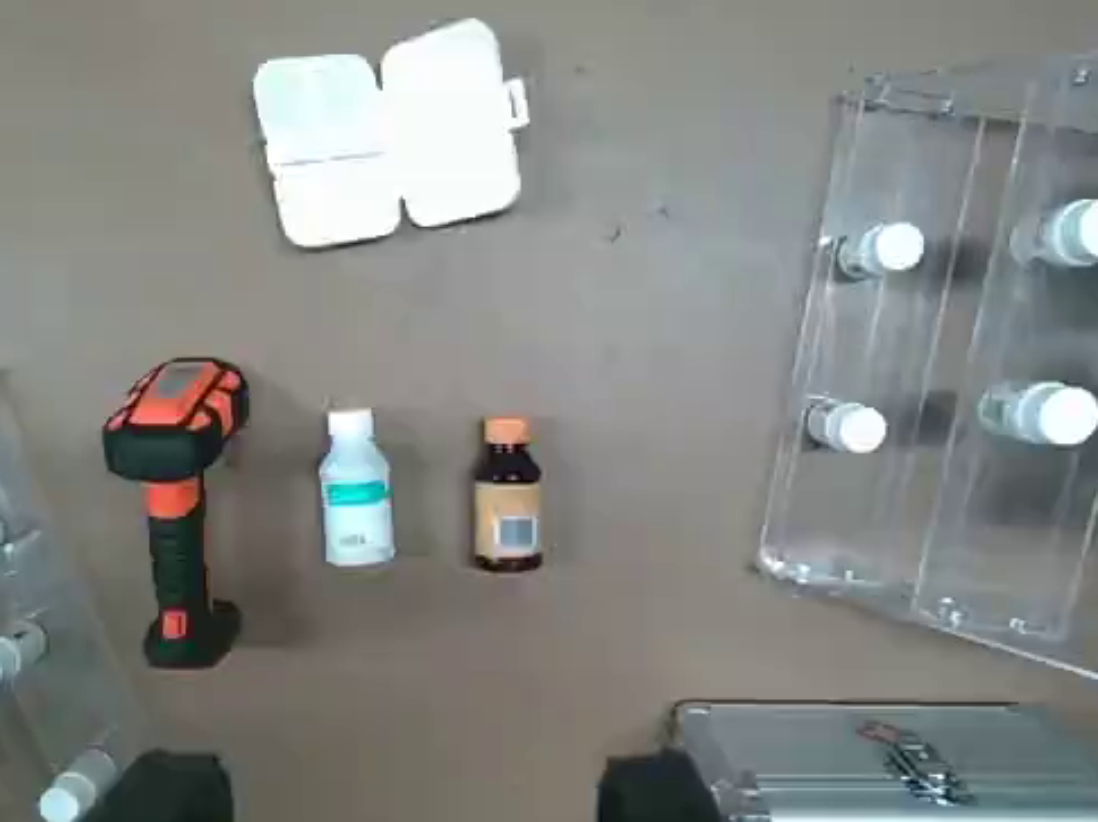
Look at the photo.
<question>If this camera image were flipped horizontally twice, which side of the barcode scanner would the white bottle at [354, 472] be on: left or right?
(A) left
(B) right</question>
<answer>(B) right</answer>
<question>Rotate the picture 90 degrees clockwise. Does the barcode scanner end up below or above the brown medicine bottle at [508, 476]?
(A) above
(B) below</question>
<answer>(A) above</answer>
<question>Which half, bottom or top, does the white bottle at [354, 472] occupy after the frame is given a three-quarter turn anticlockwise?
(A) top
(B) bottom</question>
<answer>(A) top</answer>
